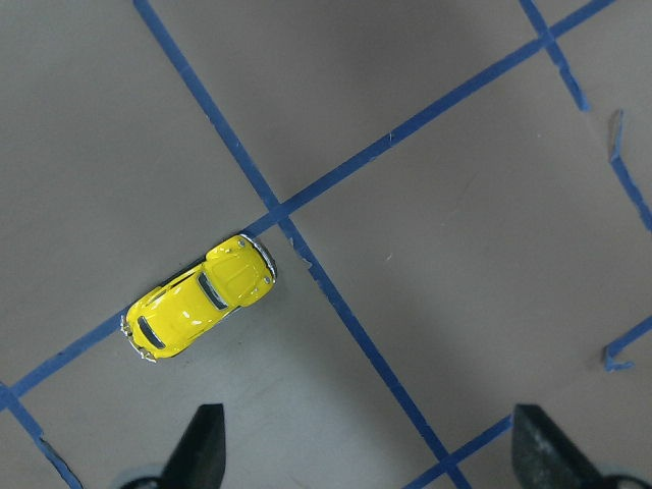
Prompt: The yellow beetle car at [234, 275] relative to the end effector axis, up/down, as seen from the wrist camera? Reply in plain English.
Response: In the end effector frame, the vertical misalignment between the approach axis and the yellow beetle car is 21 mm up.

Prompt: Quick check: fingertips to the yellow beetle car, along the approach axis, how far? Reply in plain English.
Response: For the fingertips to be even with the yellow beetle car, the arm must advance 157 mm.

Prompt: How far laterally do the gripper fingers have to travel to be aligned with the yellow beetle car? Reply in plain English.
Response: The side offset from the fingertips to the yellow beetle car works out to 75 mm to the left.

